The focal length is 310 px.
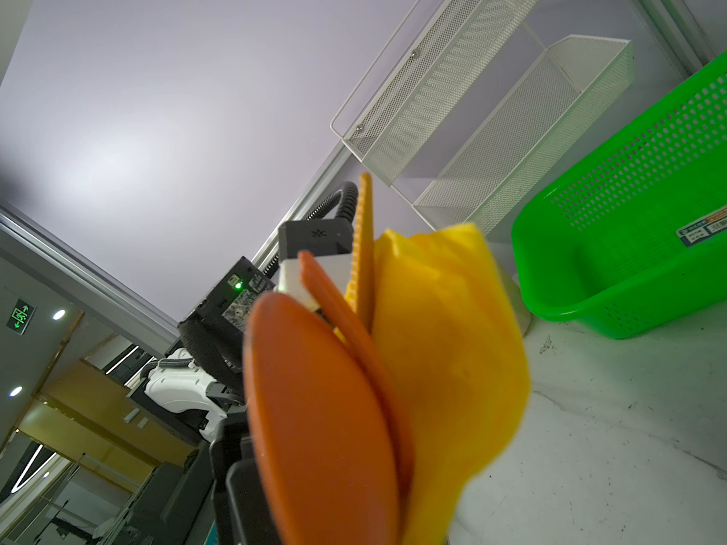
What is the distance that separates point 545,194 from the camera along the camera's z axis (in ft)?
1.613

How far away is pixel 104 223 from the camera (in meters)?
0.625

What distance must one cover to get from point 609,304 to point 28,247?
99.5 cm

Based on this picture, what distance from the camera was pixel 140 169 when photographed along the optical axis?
23.11 inches

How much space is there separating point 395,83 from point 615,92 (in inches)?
12.33

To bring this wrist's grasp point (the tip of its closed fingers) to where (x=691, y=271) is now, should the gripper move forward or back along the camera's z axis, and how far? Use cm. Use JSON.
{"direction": "forward", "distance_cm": 17.6}

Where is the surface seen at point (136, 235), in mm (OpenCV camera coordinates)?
(-471, -73, 631)

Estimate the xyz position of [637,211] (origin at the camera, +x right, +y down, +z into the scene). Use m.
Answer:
(0.395, -0.083, 0.439)

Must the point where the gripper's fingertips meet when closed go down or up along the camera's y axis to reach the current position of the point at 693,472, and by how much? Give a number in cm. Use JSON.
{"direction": "down", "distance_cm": 10.6}

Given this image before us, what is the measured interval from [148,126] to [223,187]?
165mm

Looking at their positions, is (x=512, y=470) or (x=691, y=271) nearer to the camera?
(x=691, y=271)

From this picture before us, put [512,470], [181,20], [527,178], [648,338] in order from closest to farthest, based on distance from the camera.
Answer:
1. [648,338]
2. [512,470]
3. [527,178]
4. [181,20]

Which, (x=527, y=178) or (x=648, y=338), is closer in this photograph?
(x=648, y=338)

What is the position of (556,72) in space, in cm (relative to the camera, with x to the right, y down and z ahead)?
(32.1, -31.1, 49.8)

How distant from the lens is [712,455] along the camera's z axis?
9.90 inches

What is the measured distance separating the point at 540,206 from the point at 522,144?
0.114 metres

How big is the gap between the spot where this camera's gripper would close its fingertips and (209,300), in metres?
0.135

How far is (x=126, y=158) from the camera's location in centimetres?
58.1

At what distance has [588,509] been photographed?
0.295 meters

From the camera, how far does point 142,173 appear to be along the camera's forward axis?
589 millimetres

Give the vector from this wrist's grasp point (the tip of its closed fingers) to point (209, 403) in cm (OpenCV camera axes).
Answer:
(-16.5, 8.4, 23.7)

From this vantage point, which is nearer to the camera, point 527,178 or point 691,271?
point 691,271

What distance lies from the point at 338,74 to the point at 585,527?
642mm

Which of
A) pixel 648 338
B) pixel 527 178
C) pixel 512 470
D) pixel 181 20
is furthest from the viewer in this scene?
pixel 181 20

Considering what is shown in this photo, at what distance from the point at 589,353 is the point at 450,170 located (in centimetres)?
34.3

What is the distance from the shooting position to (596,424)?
1.085 feet

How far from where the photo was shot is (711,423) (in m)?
0.262
